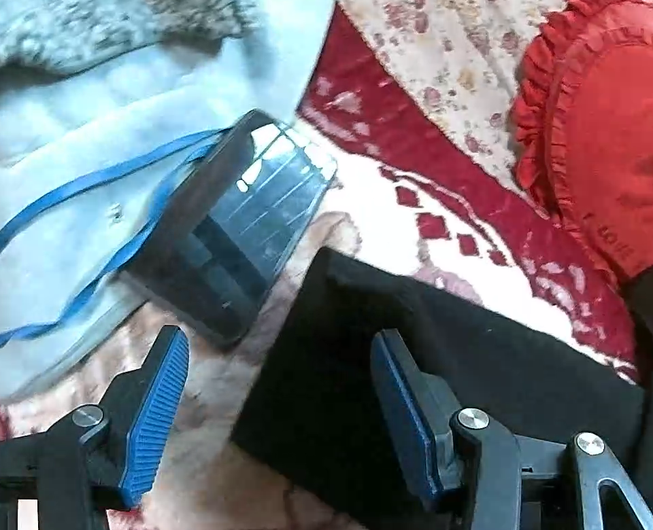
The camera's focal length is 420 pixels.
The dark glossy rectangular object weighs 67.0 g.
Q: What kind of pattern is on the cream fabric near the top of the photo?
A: It has a scattered floral print in muted pinkish and yellowish tones.
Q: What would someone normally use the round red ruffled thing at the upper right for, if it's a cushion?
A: Resting or leaning on
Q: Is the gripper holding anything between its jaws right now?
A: No, nothing is held
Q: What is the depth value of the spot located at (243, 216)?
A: 0.238 metres
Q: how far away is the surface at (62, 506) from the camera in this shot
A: 0.050 metres
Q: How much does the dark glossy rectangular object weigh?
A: 67.0 g
